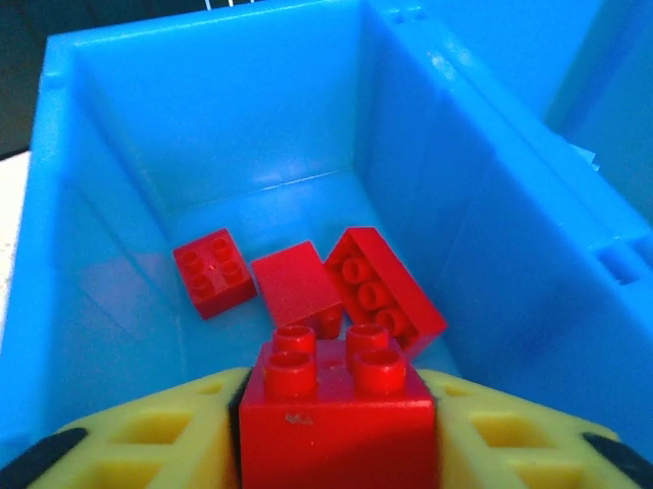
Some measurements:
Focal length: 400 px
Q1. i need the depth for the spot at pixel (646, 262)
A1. 3.9 in

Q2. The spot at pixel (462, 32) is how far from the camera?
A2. 8.4 in

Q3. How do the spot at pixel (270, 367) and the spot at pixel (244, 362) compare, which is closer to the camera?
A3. the spot at pixel (270, 367)

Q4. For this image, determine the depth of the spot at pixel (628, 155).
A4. 9.5 in

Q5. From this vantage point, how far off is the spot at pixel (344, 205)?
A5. 9.9 in

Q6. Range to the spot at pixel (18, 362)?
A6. 3.4 in

